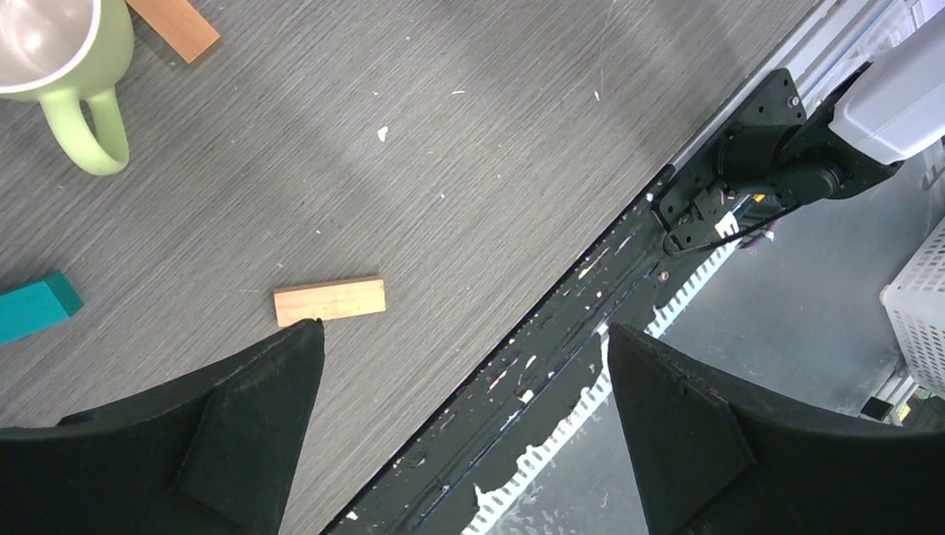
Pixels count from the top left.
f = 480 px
Q: Suppose the picture is mirrored left-to-right. Is the rectangular wooden block at pixel (335, 300) then to the right or left of the glossy lime green mug?
A: Left
Q: If a text caption were centered exactly between the rectangular wooden block at pixel (335, 300) and the glossy lime green mug, on which side of the caption would the rectangular wooden block at pixel (335, 300) be: right or left?
A: Right
Q: To grab the teal block at pixel (44, 301), should the operator jog the gripper to the left or right, as seen in the camera image?
A: Left
Q: In a selfie-style mirrored version of this photo, is the teal block at pixel (44, 301) on the right side?
A: Yes
